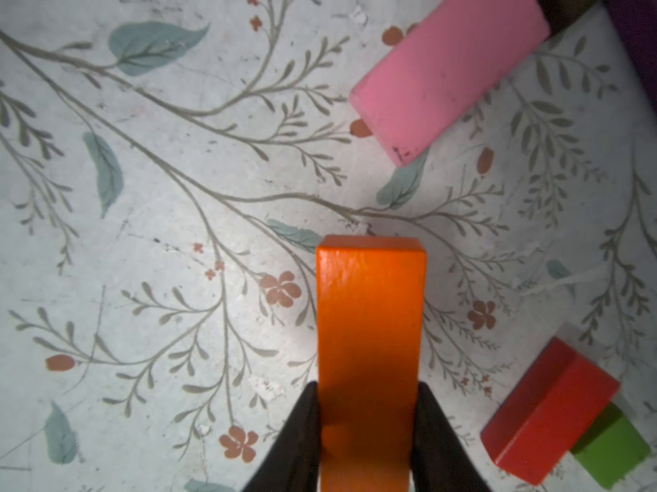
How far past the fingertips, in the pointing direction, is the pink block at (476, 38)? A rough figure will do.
Something like 4 centimetres.
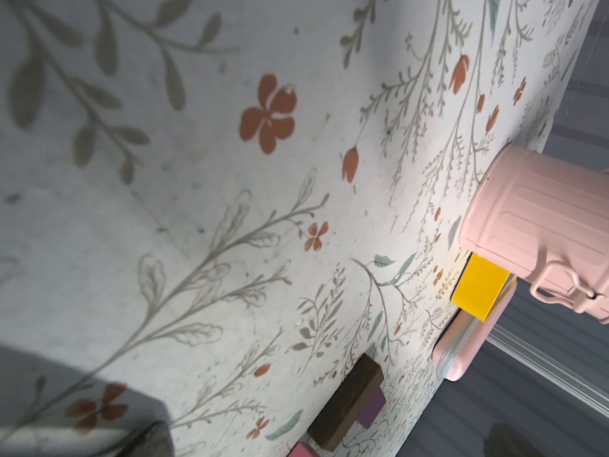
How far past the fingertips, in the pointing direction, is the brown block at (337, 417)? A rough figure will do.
Something like 8 centimetres.
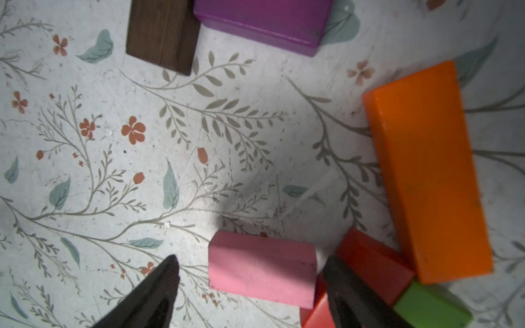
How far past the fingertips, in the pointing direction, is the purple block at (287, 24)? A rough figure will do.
Something like 3 centimetres.
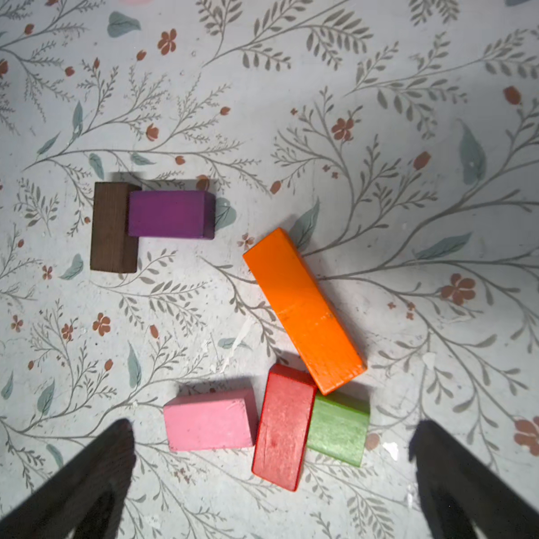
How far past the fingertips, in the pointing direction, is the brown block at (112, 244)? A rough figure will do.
Something like 13 centimetres.
